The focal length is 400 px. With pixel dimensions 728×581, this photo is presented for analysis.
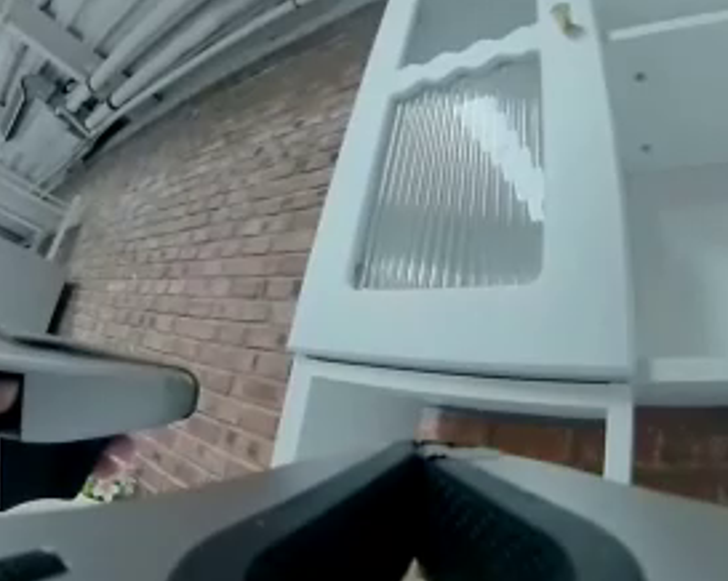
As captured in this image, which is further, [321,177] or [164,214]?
[164,214]

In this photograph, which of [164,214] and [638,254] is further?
[164,214]

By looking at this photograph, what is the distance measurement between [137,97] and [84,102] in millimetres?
640

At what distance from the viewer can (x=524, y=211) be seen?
29.9cm

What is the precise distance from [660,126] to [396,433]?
1.660 feet

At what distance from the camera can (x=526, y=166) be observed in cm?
31.0

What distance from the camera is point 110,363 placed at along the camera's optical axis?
153 mm

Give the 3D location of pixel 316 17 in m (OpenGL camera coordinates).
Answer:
(-0.226, 1.123, -1.448)

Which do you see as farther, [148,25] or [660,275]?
[148,25]

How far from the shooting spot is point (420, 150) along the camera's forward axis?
15.36 inches

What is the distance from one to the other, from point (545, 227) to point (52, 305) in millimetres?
2345

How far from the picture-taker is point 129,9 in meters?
1.853

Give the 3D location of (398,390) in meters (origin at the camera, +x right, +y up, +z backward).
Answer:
(0.027, -0.082, -0.324)

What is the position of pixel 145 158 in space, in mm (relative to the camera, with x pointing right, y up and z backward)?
(-1189, 678, -1983)

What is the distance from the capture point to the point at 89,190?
2.539m

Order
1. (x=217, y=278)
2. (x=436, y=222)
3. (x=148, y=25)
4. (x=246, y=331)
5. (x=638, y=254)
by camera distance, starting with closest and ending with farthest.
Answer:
(x=436, y=222)
(x=638, y=254)
(x=246, y=331)
(x=217, y=278)
(x=148, y=25)

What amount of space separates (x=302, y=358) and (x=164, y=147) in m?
1.896

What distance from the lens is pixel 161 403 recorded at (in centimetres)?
16.4

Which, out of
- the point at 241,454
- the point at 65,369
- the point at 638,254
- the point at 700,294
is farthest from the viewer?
the point at 241,454

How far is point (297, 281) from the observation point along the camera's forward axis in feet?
2.988

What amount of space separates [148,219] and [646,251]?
1.746 m

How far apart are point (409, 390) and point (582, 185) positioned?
0.207 meters

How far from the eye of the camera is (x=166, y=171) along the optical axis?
1688 millimetres
